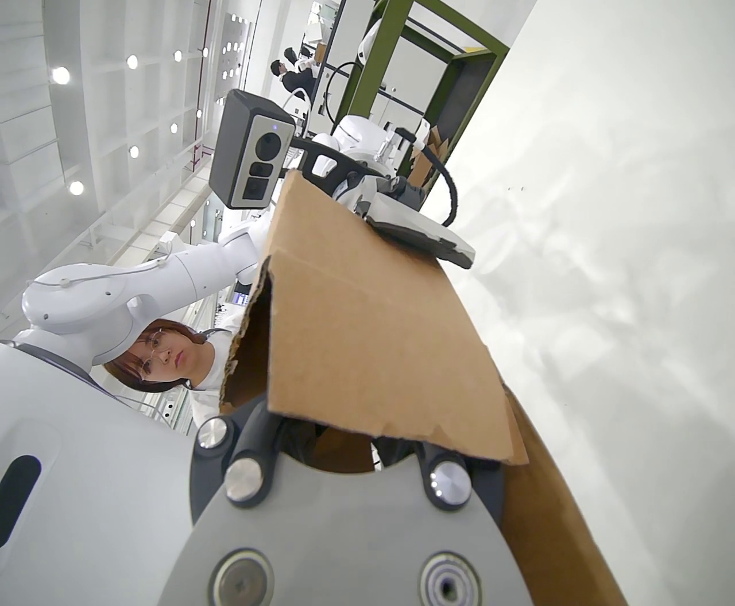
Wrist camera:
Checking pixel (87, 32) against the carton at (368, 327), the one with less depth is the carton at (368, 327).
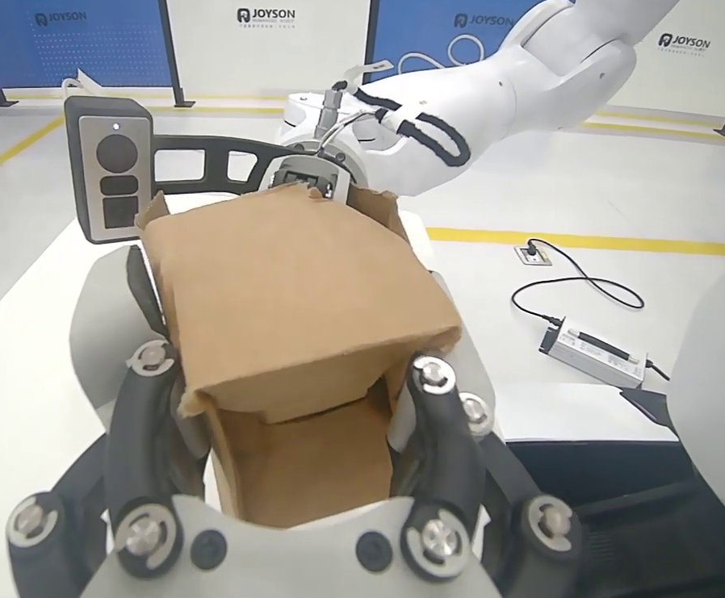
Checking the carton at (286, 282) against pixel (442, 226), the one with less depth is the carton at (286, 282).
